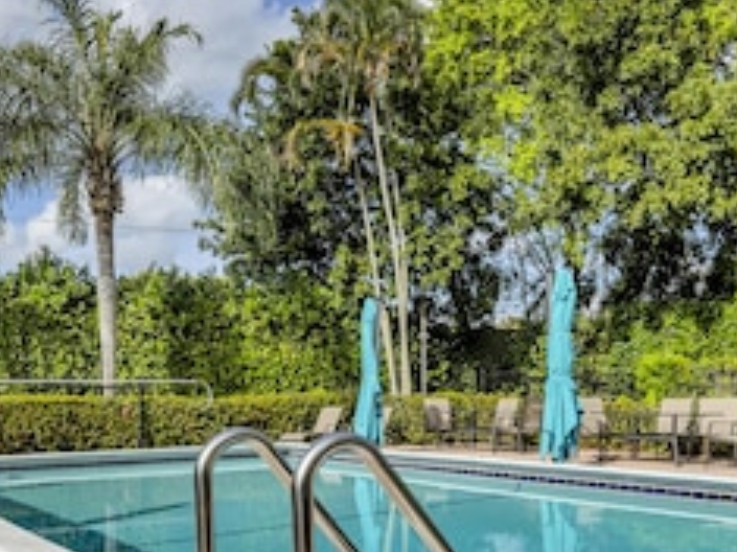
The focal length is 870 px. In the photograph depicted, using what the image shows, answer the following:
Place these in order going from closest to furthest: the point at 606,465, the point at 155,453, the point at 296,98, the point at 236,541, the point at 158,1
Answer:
1. the point at 236,541
2. the point at 606,465
3. the point at 155,453
4. the point at 158,1
5. the point at 296,98

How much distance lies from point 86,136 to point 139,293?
11.3 feet

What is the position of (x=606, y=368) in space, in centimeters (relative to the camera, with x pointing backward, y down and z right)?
(-1848, 205, 519)

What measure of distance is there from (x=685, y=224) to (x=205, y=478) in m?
17.6

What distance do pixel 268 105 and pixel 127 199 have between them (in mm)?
5501

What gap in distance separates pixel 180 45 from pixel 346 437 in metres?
16.3

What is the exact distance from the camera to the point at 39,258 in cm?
1799

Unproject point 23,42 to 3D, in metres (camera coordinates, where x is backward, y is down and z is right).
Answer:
(-17.12, -4.10, -6.26)

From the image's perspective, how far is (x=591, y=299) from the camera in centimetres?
2121

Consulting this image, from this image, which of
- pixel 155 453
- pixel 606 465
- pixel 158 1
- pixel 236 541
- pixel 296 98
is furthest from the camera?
pixel 296 98

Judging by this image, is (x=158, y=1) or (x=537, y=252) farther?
(x=537, y=252)

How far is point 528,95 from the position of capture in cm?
1959

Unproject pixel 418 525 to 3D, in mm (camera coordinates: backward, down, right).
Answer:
(-2458, 736, 148)

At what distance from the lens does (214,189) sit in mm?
16769

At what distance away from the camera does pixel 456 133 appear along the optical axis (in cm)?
2260

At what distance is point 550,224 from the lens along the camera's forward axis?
19022 mm

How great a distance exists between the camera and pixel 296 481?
218 cm

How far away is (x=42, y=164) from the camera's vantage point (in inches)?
665

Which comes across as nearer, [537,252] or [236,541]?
[236,541]

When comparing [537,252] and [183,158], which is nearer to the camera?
[183,158]

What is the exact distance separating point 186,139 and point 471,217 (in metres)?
8.14

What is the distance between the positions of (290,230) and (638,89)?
335 inches

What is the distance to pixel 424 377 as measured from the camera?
20.4 m
